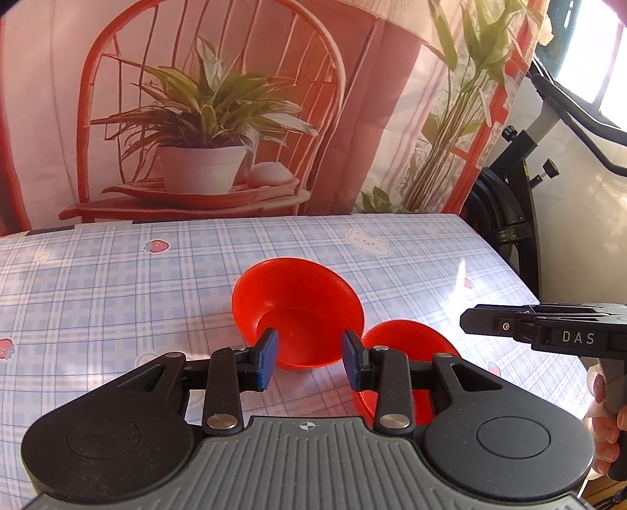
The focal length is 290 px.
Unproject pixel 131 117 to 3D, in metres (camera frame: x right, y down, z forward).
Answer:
(-0.243, -0.204, 0.313)

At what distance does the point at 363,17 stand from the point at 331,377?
0.485m

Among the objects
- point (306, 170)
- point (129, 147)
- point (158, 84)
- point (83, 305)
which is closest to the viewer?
point (83, 305)

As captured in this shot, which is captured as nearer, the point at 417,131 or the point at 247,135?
the point at 247,135

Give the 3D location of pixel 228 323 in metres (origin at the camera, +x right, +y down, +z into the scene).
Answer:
(-0.077, 0.057, 0.275)

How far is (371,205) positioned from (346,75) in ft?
1.041

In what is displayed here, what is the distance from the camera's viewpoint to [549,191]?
782 millimetres

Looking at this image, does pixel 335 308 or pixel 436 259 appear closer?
pixel 335 308

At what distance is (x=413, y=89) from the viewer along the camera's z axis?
0.450 m

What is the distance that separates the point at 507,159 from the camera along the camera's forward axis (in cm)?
70.1

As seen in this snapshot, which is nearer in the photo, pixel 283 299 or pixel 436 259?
pixel 283 299

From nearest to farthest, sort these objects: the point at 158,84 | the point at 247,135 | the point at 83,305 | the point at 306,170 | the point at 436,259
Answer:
1. the point at 83,305
2. the point at 158,84
3. the point at 247,135
4. the point at 436,259
5. the point at 306,170

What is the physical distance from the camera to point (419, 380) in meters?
0.088

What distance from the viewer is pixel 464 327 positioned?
0.196 metres

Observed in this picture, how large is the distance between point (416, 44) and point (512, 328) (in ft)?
1.576

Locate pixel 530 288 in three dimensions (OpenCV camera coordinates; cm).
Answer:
(66.0, 6.8, 68.5)

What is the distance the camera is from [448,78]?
44.9 cm

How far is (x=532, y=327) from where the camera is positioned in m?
0.136

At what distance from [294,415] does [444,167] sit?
647 millimetres

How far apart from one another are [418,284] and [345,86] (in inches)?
12.99

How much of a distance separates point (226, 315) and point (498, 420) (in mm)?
262

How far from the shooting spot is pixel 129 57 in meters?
0.250

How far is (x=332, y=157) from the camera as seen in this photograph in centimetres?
52.4
